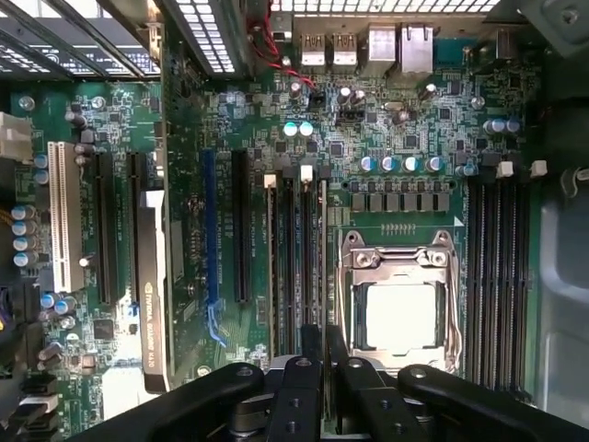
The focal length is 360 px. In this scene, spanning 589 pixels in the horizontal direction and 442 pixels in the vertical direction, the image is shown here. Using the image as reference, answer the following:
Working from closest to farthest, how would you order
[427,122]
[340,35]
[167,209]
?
1. [167,209]
2. [340,35]
3. [427,122]

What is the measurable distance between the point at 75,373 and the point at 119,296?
56mm

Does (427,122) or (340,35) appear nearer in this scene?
(340,35)

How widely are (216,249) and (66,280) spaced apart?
85mm

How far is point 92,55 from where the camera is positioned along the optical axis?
0.593ft

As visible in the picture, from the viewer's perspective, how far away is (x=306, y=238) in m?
0.218

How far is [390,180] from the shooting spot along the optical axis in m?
0.221

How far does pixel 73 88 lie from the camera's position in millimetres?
212

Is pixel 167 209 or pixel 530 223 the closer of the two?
pixel 167 209

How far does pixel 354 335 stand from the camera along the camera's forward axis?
221mm

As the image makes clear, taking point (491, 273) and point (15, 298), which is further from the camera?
point (491, 273)

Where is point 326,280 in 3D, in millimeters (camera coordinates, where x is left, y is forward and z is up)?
(-20, 222, -34)

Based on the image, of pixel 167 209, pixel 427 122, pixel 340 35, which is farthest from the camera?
pixel 427 122

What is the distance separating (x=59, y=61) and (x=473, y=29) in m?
0.220

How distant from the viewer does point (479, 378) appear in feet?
0.748

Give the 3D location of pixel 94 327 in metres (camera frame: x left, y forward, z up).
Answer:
(0.123, 0.221, -0.063)

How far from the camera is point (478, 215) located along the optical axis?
0.725 feet

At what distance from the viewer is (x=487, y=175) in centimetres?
20.9

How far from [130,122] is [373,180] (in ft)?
0.492

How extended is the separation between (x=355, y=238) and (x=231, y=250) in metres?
0.076

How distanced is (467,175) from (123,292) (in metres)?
0.220

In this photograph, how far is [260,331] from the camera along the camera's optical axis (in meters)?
0.225

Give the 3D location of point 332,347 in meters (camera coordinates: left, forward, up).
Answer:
(-0.014, 0.127, -0.043)
